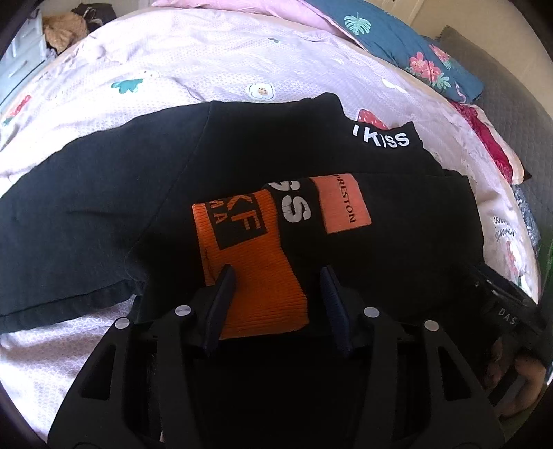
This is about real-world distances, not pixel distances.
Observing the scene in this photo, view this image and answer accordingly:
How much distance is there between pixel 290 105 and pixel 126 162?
0.510 feet

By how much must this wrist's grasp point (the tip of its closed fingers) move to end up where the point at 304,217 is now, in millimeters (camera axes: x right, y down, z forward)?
(18, -37, 5)

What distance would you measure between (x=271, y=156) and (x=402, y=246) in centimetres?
12.4

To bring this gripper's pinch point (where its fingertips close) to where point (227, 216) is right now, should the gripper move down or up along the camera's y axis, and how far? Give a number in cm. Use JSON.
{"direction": "up", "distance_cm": 3.7}

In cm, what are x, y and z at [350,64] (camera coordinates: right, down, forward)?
(16.2, -34.1, 35.3)

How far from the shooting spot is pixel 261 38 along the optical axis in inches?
11.28

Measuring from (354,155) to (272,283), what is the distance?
14.0 centimetres

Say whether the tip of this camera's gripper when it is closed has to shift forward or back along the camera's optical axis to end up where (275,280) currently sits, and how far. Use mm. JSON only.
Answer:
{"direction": "back", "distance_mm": 20}

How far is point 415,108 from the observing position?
0.34 m

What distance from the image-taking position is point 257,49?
0.867ft

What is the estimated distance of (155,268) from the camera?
0.10 metres

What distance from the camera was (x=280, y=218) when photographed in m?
0.13

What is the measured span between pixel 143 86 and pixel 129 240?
0.560 ft

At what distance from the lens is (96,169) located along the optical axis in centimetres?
10.8

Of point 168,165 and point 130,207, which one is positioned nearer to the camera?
point 130,207

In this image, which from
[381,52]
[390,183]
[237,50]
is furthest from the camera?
[381,52]

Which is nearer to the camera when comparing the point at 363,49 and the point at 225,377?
the point at 225,377

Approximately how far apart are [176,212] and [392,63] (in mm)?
1026

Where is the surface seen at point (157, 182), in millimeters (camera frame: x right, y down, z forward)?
(-76, -24, 120)

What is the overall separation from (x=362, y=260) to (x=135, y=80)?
276mm

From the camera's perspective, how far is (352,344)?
6.1 centimetres

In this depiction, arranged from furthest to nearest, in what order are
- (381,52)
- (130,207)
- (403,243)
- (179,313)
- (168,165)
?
(381,52) > (403,243) > (168,165) > (130,207) > (179,313)

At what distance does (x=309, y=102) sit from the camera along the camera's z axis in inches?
7.59

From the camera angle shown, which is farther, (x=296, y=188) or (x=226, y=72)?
(x=226, y=72)

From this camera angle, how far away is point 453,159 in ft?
0.98

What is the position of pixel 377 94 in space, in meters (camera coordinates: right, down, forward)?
(0.189, -0.233, 0.312)

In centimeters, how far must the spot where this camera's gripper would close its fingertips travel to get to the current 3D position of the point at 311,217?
4.4
